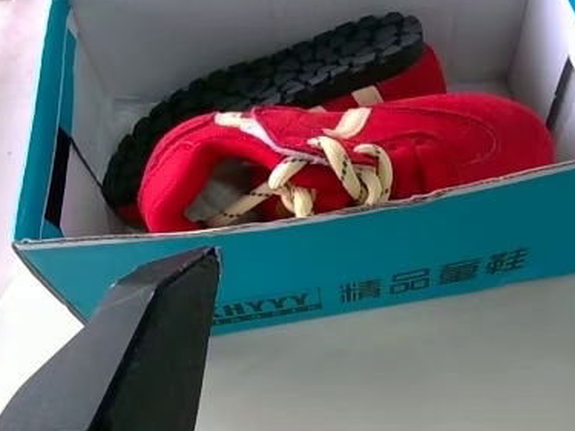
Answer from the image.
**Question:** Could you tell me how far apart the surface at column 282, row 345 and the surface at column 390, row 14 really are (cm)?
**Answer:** 15.2

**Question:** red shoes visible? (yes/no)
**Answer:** Yes

